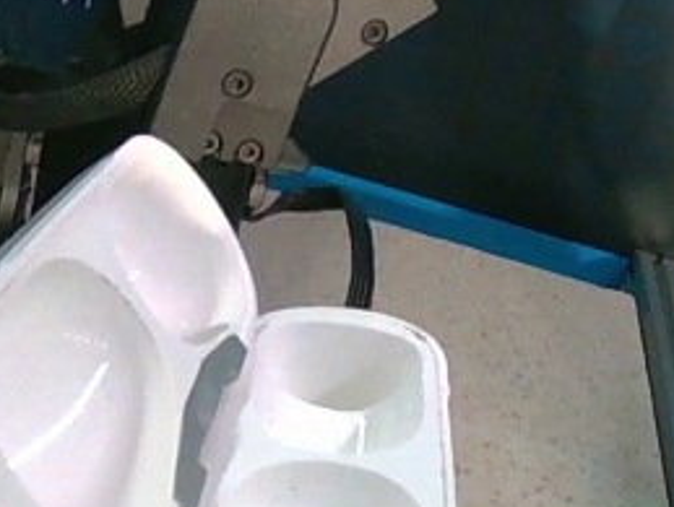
Seen from the camera, the spot at pixel (555, 313) lies further off than the spot at pixel (144, 253) by about 56.4 centimeters.
In camera coordinates, the spot at pixel (165, 487) has a depth of 7.1 centimeters.
In this image, the depth of the spot at pixel (521, 461) is roughly 51.4 centimeters.
From the viewpoint of this photo, the spot at pixel (425, 396) is 9.1 centimeters away.
In terms of distance to the camera, between the spot at pixel (521, 227) and the spot at pixel (102, 61) the larger belongs to the spot at pixel (521, 227).
The direct distance between the spot at pixel (521, 461) and the spot at pixel (521, 227) works out to 28.5 centimeters.
